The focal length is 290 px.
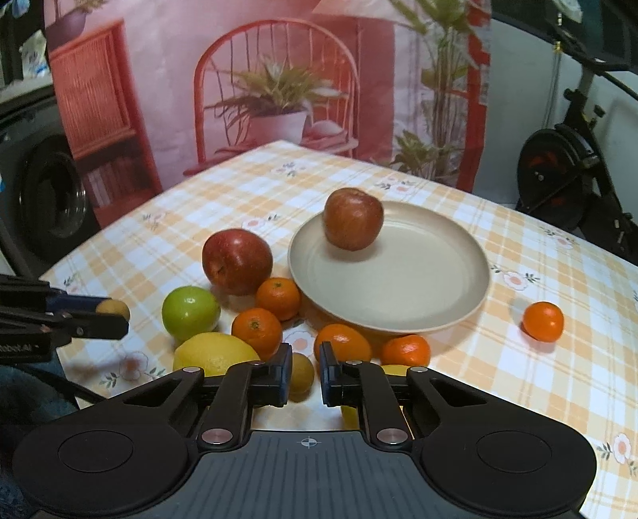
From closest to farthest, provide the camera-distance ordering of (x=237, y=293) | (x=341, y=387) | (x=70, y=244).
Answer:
(x=341, y=387) → (x=237, y=293) → (x=70, y=244)

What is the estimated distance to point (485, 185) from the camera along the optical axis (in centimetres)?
127.9

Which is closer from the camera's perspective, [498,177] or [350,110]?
[350,110]

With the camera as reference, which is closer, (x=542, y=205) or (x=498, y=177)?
(x=542, y=205)

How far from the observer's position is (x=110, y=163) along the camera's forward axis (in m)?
0.570

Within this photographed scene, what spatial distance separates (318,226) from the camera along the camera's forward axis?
321mm

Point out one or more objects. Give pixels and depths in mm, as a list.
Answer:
- small yellow-brown fruit (302, 375): 192 mm
- lemon (215, 353): 169 mm
- lone tangerine (543, 321): 193 mm
- green apple (190, 311): 217 mm
- cream plate (399, 280): 273 mm

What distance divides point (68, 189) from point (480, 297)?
1366mm

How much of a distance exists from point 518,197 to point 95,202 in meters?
1.845

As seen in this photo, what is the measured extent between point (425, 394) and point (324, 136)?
0.757 metres

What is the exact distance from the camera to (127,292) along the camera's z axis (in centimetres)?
29.4

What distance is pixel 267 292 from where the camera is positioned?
23.8cm

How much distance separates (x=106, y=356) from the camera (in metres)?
0.230

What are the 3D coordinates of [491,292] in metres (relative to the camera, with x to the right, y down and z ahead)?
(0.187, 0.012, 0.256)

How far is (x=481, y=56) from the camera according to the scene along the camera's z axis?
2.018ft

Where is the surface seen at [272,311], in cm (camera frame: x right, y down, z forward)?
(-2.6, 2.5, 23.5)

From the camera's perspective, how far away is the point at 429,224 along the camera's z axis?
320 mm

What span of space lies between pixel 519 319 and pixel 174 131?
0.738 m
